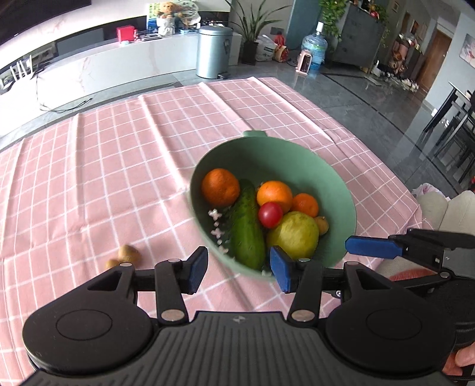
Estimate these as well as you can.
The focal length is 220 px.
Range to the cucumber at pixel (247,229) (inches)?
8.8 inches

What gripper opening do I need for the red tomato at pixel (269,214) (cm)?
2.8 centimeters

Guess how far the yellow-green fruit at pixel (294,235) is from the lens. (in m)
0.233 meters

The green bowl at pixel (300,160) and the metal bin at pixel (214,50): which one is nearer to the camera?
the green bowl

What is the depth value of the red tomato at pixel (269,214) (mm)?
237 millimeters

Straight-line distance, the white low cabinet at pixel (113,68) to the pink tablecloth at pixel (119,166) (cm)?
139.2 centimeters

